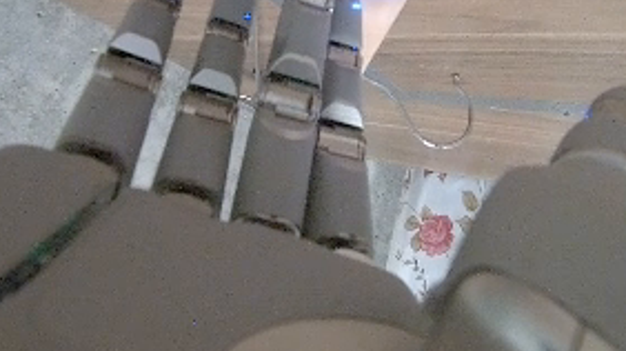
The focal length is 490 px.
I want to know how far pixel (398, 138) is from the camera. Use m. Digits only.

0.499

How far off is pixel (389, 174) from whoever took this picture? Use m. Digits only.

0.691

Determine whether pixel (493, 172) is positioned farther from the camera than pixel (409, 107).

Yes

Tell me the distance from the viewpoint to pixel (47, 3). Use m. Digits only.

0.372

